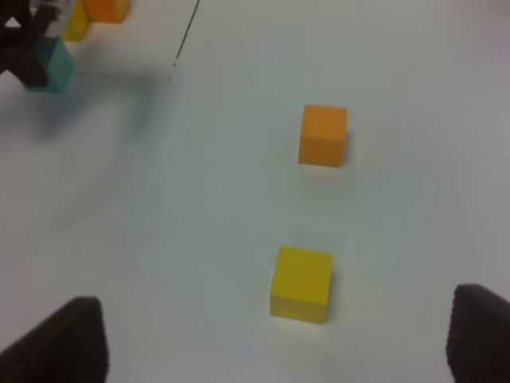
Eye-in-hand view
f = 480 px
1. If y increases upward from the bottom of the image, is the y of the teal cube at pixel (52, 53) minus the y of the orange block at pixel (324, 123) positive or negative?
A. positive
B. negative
A
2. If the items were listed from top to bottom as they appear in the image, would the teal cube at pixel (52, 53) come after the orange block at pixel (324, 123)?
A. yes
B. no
B
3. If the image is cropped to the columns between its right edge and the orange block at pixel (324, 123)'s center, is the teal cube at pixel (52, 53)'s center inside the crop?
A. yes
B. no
B
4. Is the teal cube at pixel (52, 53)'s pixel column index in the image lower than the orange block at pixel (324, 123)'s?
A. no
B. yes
B
